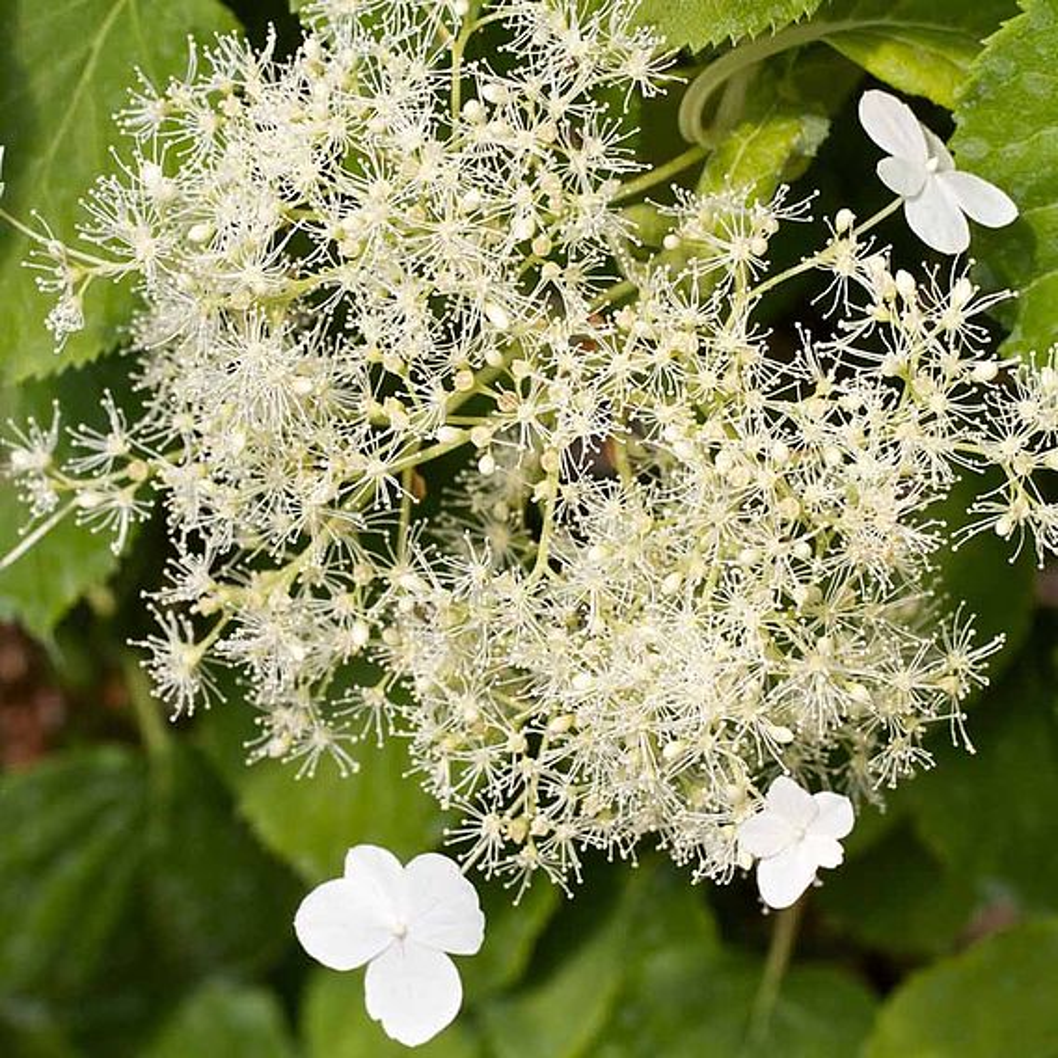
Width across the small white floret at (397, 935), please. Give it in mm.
28 millimetres

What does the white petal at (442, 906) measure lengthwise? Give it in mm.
16 millimetres

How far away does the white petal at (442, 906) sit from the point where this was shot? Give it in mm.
356 millimetres

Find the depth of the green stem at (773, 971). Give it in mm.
531 millimetres

